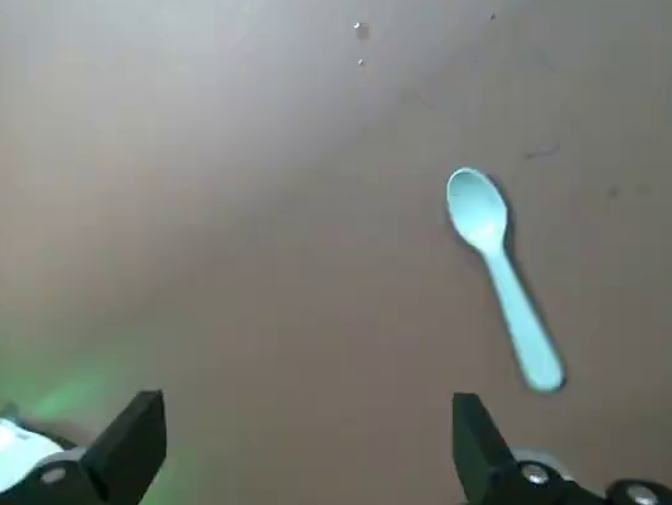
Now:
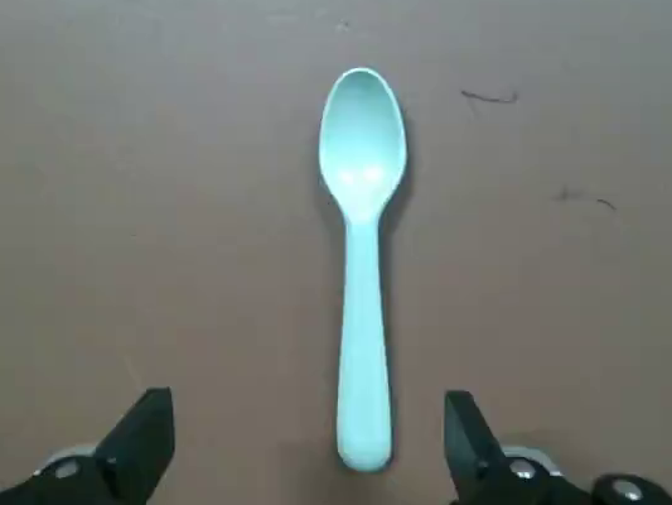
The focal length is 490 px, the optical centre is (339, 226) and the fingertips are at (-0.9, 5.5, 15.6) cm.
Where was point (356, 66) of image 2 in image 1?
[456, 168]
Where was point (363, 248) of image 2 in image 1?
[501, 267]
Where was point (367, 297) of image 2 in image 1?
[513, 293]
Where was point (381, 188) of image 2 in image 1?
[498, 230]
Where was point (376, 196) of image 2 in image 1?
[496, 236]
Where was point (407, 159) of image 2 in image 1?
[506, 205]
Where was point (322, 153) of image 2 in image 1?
[456, 222]
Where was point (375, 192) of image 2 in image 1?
[495, 234]
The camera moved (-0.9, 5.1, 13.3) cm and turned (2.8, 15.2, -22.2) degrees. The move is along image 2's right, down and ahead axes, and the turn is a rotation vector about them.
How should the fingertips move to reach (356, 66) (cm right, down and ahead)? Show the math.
In image 1: (456, 168)
Lens distortion: small
Without the rotation = (456, 168) rotated by (-2.8, -15.2, 22.2) degrees = (335, 215)
Disparity in y = 215 − 66 = 149 px
Pixels from centre = 215 − 226 = -11 px
Depth = (focal length × move down − pixels from centre × move ahead) ÷ disparity = (490 × 5.1 − (-11) × 13.3) ÷ 149 = (2499 − (-146.3)) ÷ 149 = 2645.3 ÷ 149 = 17.8 cm
Right of the camera = (x − centre x) × depth ÷ focal length = (356 − 339) × 17.8 ÷ 490 = 0.6 cm
Down from the camera = (y − centre y) × depth ÷ focal length = (66 − 226) × 17.8 ÷ 490 = -5.8 cm
Offset = (right, down, depth) − fingertips = (0.6, -5.8, 17.8) − (-0.9, 5.5, 15.6) = (1.5, -11.3, 2.2) cm
Between the fingers? no
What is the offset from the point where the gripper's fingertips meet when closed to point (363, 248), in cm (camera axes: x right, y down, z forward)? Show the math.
In image 1: (501, 267)
Lens distortion: small
Without the rotation = (501, 267) rotated by (-2.8, -15.2, 22.2) degrees = (339, 320)
Disparity in y = 320 − 248 = 72 px
Pixels from centre = 320 − 226 = 94 px
Depth = (focal length × move down − pixels from centre × move ahead) ÷ disparity = (490 × 5.1 − 94 × 13.3) ÷ 72 = (2499 − 1250.2) ÷ 72 = 1248.8 ÷ 72 = 17.3 cm
Right of the camera = (x − centre x) × depth ÷ focal length = (363 − 339) × 17.3 ÷ 490 = 0.8 cm
Down from the camera = (y − centre y) × depth ÷ focal length = (248 − 226) × 17.3 ÷ 490 = 0.8 cm
Offset = (right, down, depth) − fingertips = (0.8, 0.8, 17.3) − (-0.9, 5.5, 15.6) = (1.7, -4.7, 1.7) cm
Between the fingers? no
